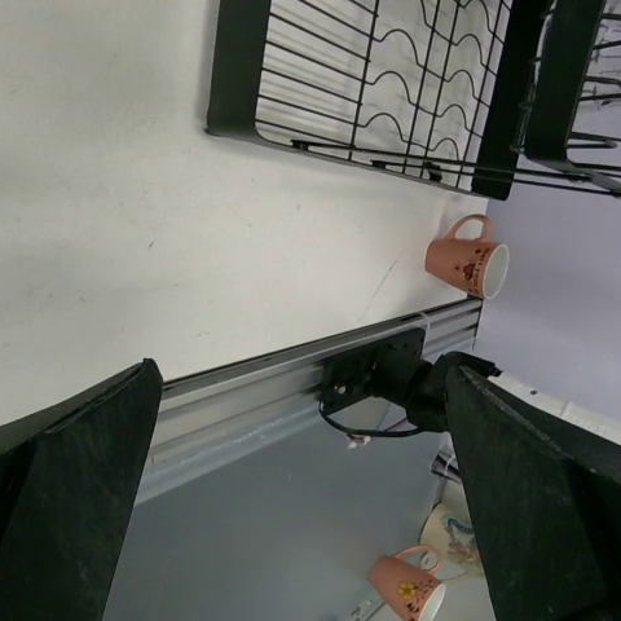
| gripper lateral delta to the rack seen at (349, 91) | Right 1.0 in. |
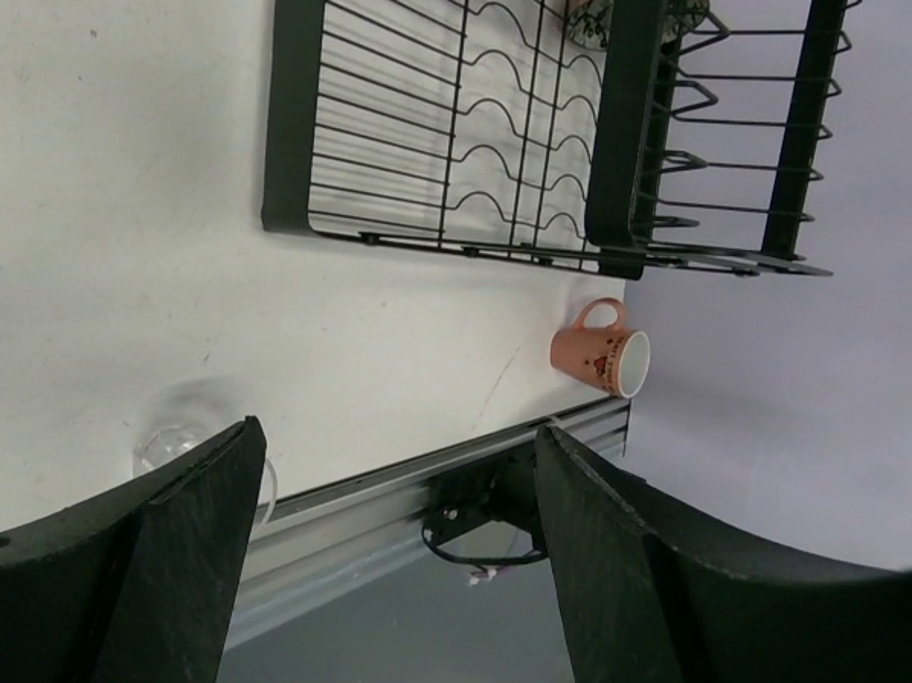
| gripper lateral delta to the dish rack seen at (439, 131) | Right 0.6 in. |
